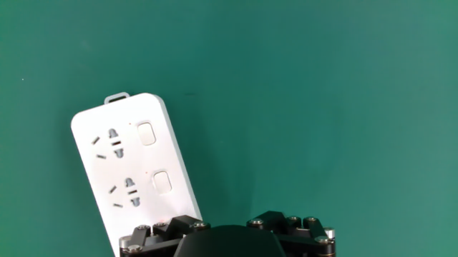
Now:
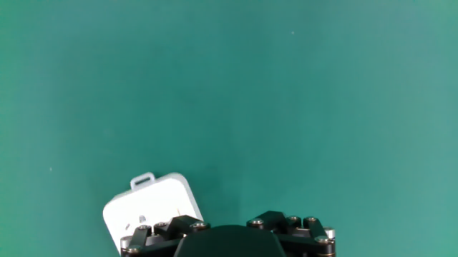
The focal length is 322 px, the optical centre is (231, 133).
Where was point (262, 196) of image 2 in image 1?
[242, 129]
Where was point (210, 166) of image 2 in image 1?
[190, 92]
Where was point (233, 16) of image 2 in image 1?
out of view
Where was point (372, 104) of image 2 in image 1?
[361, 42]
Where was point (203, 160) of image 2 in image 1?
[183, 85]
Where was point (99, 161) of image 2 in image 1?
[73, 77]
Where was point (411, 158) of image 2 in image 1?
[398, 101]
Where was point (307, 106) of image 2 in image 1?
[295, 38]
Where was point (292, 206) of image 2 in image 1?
[272, 141]
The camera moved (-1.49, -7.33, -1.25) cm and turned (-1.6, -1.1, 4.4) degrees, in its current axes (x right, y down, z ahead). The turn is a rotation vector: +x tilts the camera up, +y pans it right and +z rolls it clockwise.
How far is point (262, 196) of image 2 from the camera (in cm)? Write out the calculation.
Same point in image 1: (242, 129)
Lens distortion: small
Without the rotation = (242, 129) rotated by (1.6, 1.1, -4.4) degrees = (248, 119)
Disparity in y = 119 - 196 = -77 px
Pixels from centre = 119 - 133 = -14 px
Depth = (focal length * move down - pixels from centre * move ahead) / disparity = (322 * (-7.33) - (-14) * (-1.25)) / (-77) = (-2360.26 - 17.5) / (-77) = -2377.76 / (-77) = 30.9 cm
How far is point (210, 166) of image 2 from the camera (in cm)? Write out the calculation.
Same point in image 1: (190, 92)
Lens distortion: small
Without the rotation = (190, 92) rotated by (1.6, 1.1, -4.4) degrees = (193, 86)
Disparity in y = 86 - 166 = -80 px
Pixels from centre = 86 - 133 = -47 px
Depth = (focal length * move down - pixels from centre * move ahead) / disparity = (322 * (-7.33) - (-47) * (-1.25)) / (-80) = (-2360.26 - 58.75) / (-80) = -2419.01 / (-80) = 30.2 cm
